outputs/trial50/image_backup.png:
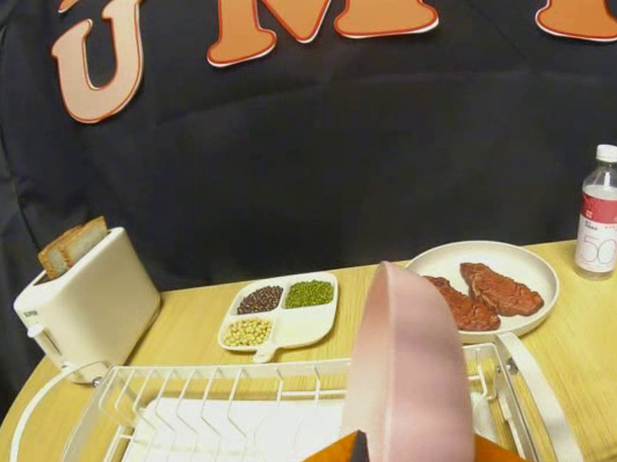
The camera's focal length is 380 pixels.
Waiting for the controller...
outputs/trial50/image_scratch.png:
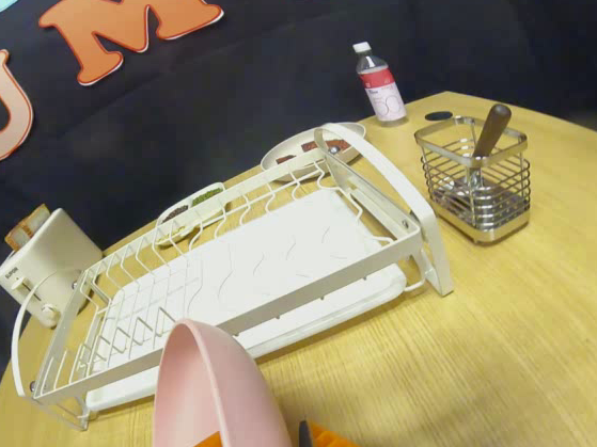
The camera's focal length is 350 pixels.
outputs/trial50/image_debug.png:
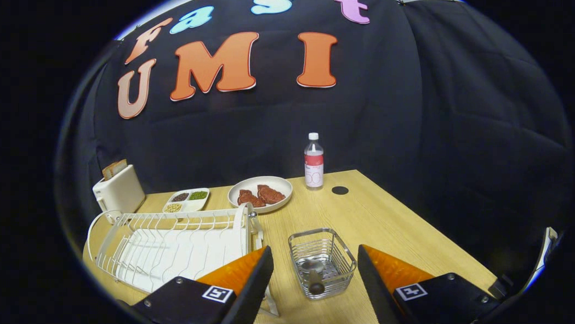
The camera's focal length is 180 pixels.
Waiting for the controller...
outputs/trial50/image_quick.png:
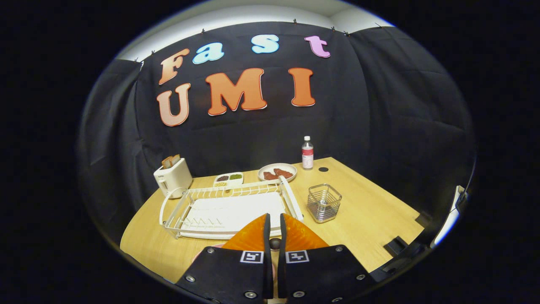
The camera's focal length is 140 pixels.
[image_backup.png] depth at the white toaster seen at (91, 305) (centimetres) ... 41.7
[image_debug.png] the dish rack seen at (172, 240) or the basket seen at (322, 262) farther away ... dish rack
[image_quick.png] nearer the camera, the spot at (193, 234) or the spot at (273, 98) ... spot at (193, 234)
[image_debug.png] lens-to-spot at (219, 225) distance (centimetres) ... 37.7
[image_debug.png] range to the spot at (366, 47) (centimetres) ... 56.5
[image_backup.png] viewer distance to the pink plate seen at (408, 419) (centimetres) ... 8.6
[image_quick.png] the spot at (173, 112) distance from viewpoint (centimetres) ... 66.1
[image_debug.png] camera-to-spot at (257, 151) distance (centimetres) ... 66.3
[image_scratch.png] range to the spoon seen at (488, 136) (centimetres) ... 22.0
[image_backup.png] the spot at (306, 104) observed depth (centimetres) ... 54.5
